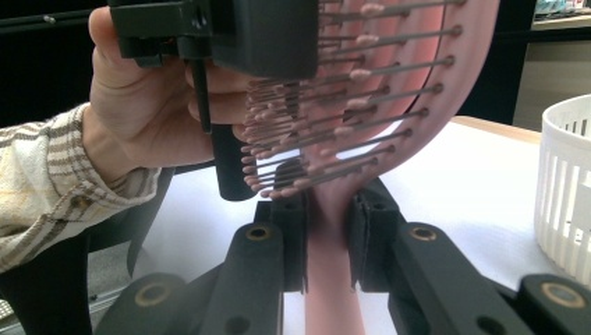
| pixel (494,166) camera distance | 36.0 centimetres. |
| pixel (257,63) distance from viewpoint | 5.9 centimetres. |
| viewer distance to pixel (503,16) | 105.2 centimetres. |
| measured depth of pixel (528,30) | 105.4 centimetres. |
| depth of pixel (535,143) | 42.7 centimetres. |
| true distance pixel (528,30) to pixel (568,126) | 111.4 centimetres. |
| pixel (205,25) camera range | 7.6 centimetres. |
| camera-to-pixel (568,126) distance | 23.4 centimetres. |
